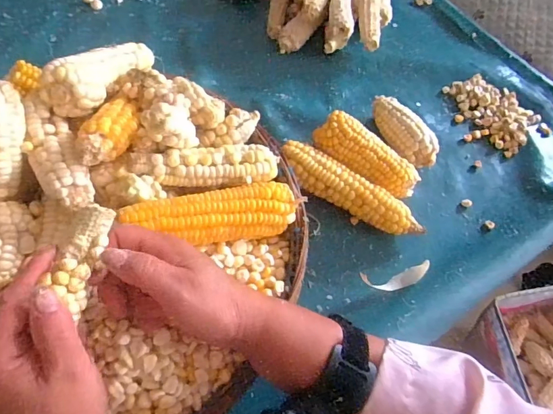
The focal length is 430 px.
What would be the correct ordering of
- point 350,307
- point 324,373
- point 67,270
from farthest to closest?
point 350,307, point 324,373, point 67,270

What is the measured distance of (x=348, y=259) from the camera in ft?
1.449

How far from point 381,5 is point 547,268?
78.4 cm

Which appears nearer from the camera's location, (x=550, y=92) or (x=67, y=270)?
(x=67, y=270)

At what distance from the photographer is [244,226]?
36.3cm

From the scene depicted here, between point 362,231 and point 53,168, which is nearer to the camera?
point 53,168

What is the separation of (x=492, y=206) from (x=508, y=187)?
3.4 centimetres

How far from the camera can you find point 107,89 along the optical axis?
0.386 meters

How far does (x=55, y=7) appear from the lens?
59.4 cm

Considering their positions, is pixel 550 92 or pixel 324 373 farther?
pixel 550 92

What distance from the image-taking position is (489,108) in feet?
1.737

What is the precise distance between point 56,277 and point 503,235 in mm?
415

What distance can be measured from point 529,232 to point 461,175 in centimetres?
9.3

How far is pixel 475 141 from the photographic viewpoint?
0.509 m

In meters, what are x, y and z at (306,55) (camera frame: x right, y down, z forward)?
(0.041, -0.205, 0.571)

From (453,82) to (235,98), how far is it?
28.3 centimetres

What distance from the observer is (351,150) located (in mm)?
450

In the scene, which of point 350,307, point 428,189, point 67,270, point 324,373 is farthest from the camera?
point 428,189

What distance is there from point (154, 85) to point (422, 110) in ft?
1.085

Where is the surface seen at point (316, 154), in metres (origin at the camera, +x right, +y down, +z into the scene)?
(0.043, -0.055, 0.446)

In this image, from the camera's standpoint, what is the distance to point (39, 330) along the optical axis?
0.812 feet

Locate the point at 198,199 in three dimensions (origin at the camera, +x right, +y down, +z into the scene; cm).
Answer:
(-6.3, -0.7, 35.4)

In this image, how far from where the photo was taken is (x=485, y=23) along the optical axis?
1077 millimetres
